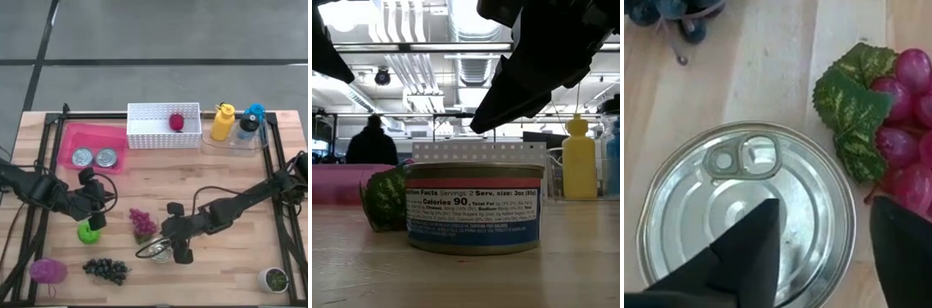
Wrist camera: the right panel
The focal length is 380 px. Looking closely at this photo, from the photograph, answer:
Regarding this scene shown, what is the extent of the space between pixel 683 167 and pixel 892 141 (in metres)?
0.09

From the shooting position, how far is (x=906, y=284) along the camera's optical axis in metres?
0.08

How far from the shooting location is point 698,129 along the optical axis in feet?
0.71

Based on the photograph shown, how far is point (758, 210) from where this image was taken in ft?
0.31

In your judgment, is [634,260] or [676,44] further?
[676,44]

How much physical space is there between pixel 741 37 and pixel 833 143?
93 mm

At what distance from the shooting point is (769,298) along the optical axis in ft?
0.28

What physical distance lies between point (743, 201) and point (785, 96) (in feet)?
0.27

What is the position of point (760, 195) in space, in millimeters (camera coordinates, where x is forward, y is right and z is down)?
(155, -7, 17)

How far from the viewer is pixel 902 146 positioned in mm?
160

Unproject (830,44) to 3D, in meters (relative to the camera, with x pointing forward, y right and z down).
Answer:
(0.228, 0.033, -0.067)

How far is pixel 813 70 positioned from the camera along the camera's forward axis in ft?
0.73

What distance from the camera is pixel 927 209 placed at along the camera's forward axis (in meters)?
0.16

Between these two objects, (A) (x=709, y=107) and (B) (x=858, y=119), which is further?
(A) (x=709, y=107)

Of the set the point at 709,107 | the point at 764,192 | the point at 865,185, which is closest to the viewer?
the point at 764,192

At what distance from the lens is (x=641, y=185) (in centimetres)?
20.6

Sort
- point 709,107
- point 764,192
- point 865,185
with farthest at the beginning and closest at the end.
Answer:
1. point 709,107
2. point 865,185
3. point 764,192

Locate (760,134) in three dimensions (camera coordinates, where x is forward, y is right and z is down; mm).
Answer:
(164, -7, -9)

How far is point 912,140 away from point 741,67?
0.12m

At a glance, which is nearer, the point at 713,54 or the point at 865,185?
the point at 865,185

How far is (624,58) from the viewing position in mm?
241

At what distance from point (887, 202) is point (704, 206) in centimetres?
8.3

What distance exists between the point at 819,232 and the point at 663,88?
0.14 meters
